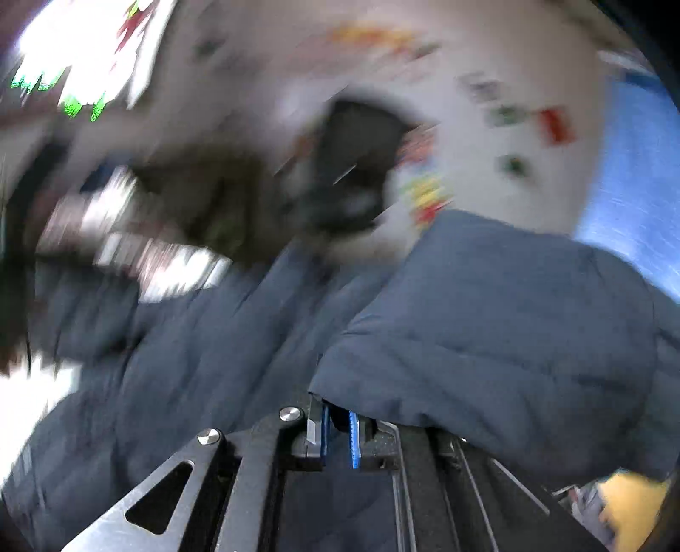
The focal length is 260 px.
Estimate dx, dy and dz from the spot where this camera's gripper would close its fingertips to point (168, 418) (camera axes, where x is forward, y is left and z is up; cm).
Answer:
(6.5, 16.5, -8.5)

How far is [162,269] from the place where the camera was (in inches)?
18.54

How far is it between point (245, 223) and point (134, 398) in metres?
1.87

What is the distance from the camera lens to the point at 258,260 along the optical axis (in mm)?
1662

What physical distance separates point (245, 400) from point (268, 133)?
1.83 metres

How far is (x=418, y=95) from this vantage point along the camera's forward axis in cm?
128.4

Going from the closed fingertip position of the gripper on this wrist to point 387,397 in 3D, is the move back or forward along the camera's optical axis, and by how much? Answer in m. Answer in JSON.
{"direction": "back", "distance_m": 0.053}

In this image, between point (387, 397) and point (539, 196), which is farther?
point (539, 196)

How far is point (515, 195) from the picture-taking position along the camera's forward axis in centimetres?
148.0

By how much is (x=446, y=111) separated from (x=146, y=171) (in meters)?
1.74

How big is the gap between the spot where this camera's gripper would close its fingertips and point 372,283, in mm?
296

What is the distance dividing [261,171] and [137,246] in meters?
1.40

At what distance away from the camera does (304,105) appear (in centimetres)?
141.5

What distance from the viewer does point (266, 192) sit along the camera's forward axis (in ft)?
5.75

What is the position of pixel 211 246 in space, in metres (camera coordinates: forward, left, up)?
(1.408, 0.738, 0.285)

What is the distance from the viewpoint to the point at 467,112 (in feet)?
4.18

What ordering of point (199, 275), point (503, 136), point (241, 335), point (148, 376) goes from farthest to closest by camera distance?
point (503, 136) → point (199, 275) → point (241, 335) → point (148, 376)

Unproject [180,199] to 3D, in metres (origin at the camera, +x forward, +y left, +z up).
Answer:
(1.329, 0.958, 0.589)

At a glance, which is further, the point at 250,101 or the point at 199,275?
the point at 250,101

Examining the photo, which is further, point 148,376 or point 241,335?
point 241,335

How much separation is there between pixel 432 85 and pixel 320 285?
5.698 ft

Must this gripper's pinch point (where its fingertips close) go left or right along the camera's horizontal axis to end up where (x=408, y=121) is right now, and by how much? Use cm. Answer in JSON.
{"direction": "right", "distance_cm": 29.1}

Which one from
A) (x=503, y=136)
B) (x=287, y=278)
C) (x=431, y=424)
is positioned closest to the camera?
(x=431, y=424)

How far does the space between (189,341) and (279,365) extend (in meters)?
0.12

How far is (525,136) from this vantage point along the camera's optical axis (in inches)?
49.21

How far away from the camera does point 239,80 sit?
1.30 meters

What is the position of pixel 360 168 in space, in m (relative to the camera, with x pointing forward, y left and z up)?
(0.921, -0.096, 0.487)
